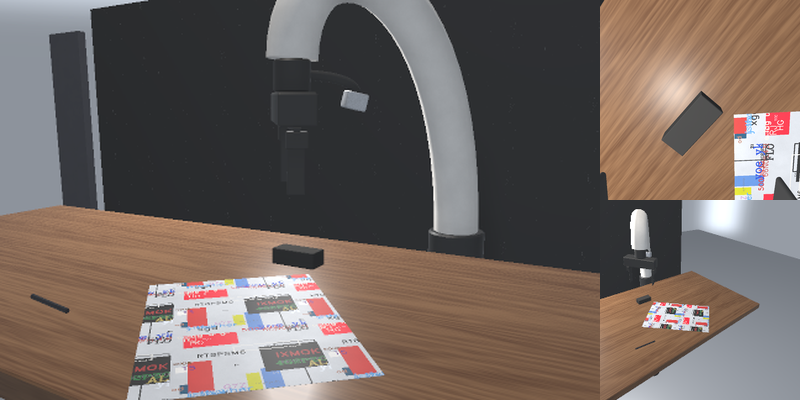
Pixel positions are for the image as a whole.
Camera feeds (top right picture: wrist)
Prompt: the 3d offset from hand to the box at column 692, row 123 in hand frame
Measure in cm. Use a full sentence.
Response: In the end effector's own frame, reaching the box at column 692, row 123 takes a move of 0.1 centimetres to the right, 1.3 centimetres up and 8.9 centimetres forward.

